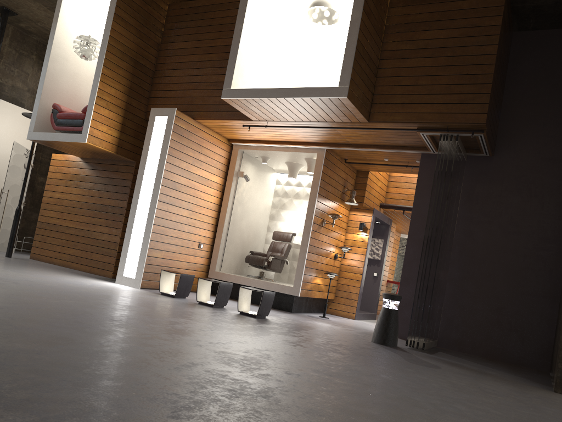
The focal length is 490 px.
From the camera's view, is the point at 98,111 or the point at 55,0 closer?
the point at 98,111

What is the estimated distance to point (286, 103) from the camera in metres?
6.91

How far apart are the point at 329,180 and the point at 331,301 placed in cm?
262

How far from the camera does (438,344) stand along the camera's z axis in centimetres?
751

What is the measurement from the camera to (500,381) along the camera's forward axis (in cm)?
514

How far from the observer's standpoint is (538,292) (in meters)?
7.00

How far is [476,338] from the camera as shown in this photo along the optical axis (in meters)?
7.28

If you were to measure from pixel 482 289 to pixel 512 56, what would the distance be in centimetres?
368

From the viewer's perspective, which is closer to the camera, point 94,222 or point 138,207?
point 138,207

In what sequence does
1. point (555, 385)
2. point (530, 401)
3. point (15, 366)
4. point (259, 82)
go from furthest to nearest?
point (259, 82) → point (555, 385) → point (530, 401) → point (15, 366)

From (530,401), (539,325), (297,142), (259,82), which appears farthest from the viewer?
(297,142)

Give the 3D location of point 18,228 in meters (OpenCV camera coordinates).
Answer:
(-5.94, -0.16, 11.02)

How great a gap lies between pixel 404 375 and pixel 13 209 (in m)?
9.39

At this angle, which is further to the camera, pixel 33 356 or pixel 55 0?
pixel 55 0

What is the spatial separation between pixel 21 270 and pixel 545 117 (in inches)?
326

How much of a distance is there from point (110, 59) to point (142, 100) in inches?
38.2

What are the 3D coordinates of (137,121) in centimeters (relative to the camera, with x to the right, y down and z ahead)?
(-267, -212, 905)

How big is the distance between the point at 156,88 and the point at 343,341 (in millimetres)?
6017

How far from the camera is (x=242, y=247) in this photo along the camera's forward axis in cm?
1021

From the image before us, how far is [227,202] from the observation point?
9.58 m

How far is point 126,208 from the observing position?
9.09m

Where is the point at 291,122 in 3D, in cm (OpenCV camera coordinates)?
(16, -180, 778)

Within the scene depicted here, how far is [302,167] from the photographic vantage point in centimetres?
1006
